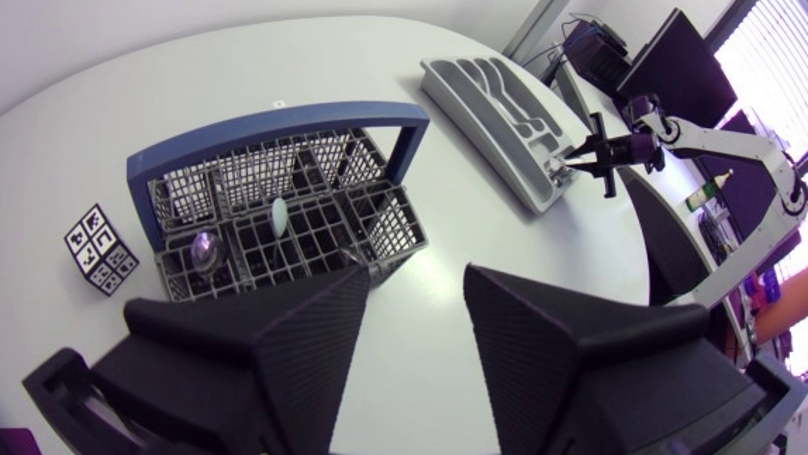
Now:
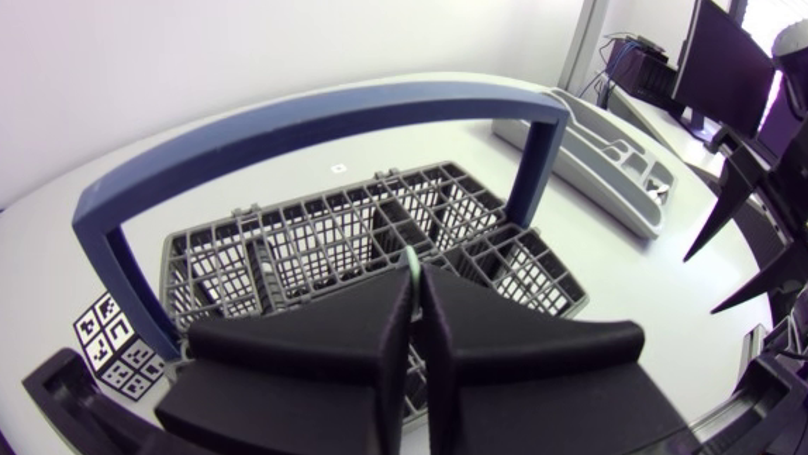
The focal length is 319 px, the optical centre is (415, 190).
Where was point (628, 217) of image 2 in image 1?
[518, 189]
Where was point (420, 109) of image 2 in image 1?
[313, 128]
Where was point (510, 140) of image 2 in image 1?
[433, 97]
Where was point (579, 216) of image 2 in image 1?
[474, 176]
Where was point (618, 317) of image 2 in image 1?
[482, 267]
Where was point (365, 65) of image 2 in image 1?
[324, 1]
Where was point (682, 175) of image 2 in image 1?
hidden
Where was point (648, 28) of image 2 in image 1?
[622, 18]
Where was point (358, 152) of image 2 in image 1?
[298, 89]
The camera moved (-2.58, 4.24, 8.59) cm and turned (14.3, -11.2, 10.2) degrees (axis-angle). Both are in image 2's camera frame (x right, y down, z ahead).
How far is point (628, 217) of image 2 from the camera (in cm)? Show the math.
Match in image 1: (518, 189)
Lens distortion: too large to triangulate
Estimated depth ~ 38.8 cm
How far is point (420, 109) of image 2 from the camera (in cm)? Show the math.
Match in image 1: (313, 128)
Lens distortion: small
With the camera's turn undone = (313, 128) rotated by (-14.3, 11.2, -10.2) degrees = (377, 222)
Shift in y = 222 - 109 = 113 px
Pixels from centre = 222 - 190 = 32 px
Depth = (focal length * move down - pixels from centre * move ahead) / shift = (319 * 4.24 - 32 * 8.59) / 113 = (1352.56 - 274.88) / 113 = 1077.68 / 113 = 9.5 cm
